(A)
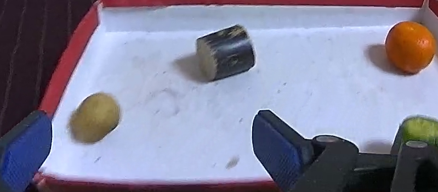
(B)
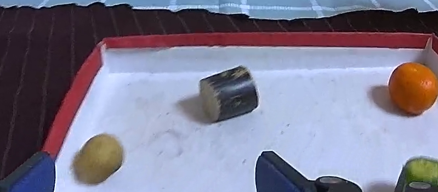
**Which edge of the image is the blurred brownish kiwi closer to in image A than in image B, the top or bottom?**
top

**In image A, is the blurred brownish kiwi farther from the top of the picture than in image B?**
no

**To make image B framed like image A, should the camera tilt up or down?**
down

